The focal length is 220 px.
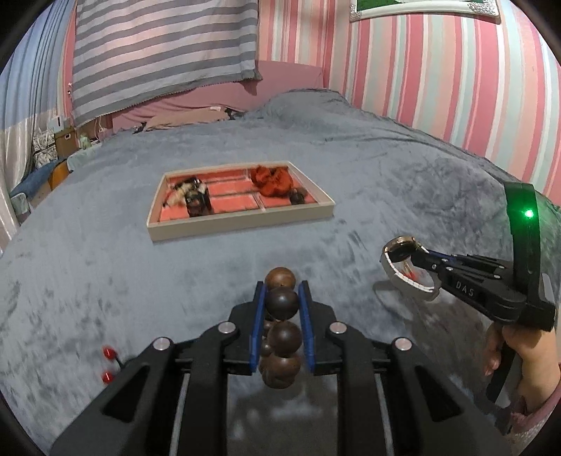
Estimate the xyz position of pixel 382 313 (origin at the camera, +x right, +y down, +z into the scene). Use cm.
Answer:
(12.7, 10.5, 23.7)

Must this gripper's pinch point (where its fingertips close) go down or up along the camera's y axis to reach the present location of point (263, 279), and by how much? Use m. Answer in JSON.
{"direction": "down", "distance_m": 0.028}

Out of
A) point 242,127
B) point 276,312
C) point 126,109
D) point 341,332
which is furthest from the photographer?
point 126,109

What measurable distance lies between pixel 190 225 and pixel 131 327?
18.1 cm

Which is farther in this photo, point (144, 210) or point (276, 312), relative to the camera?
point (144, 210)

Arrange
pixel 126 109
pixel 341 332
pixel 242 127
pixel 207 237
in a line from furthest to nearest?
pixel 126 109 > pixel 242 127 > pixel 207 237 > pixel 341 332

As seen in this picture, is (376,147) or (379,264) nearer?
(379,264)

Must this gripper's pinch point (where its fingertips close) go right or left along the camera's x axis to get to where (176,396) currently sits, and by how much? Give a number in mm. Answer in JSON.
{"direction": "left", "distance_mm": 34}

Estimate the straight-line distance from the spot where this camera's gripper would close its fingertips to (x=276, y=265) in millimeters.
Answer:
164

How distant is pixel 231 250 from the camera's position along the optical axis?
1.029 feet

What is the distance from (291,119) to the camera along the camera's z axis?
4.003 ft

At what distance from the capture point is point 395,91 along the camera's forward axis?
109.5cm

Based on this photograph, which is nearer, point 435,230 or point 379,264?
point 379,264

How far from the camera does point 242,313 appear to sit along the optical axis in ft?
0.286

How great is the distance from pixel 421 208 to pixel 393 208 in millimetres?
79

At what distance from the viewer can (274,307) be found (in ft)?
0.329

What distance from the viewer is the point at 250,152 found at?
2.415ft

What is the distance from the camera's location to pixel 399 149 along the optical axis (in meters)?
0.603

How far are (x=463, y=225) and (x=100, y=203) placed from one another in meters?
0.902

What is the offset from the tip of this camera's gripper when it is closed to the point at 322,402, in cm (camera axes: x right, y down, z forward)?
(3.8, 12.5, 2.0)

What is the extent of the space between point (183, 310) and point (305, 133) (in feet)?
3.335

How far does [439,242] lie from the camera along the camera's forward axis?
36.1 cm

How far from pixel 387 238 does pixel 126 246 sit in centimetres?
45.7

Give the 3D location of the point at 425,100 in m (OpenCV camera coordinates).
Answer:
(0.873, -0.782, 0.911)

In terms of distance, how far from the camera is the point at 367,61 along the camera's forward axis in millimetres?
1209

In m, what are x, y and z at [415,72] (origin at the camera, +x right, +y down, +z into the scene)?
(0.848, -0.996, 0.886)

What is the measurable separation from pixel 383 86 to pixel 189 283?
1.670 meters
